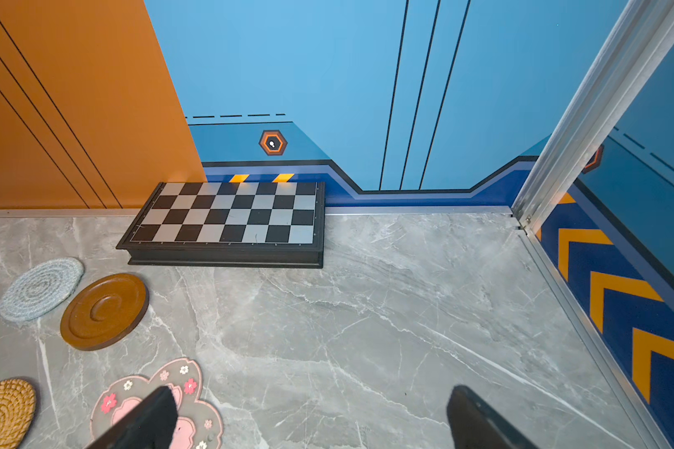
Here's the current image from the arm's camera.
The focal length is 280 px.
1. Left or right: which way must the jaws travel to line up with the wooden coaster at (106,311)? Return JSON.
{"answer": "left"}
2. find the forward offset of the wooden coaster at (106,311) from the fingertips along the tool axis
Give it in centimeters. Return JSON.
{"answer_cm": 25}
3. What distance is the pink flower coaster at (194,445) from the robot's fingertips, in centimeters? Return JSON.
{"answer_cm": 27}
